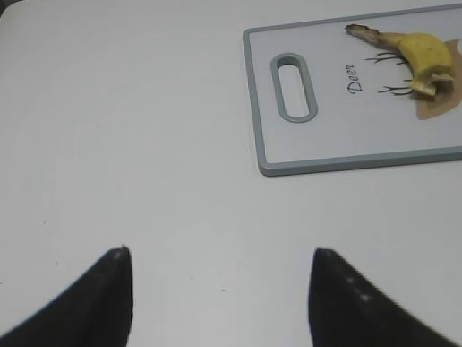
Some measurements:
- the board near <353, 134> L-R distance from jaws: 5in right
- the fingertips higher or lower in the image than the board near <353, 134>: lower
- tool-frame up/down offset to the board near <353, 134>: 2in down
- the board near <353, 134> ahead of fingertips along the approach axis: 12in
